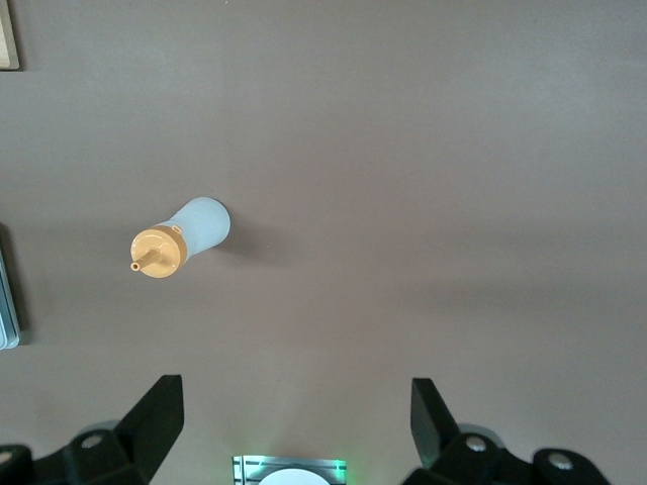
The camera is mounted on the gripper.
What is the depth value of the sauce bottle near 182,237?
41.5cm.
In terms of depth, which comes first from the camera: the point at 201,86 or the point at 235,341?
That would be the point at 201,86.
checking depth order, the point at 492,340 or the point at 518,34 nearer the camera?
The point at 518,34 is closer.
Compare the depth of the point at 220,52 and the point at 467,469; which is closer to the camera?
Pretty sure it's the point at 467,469.
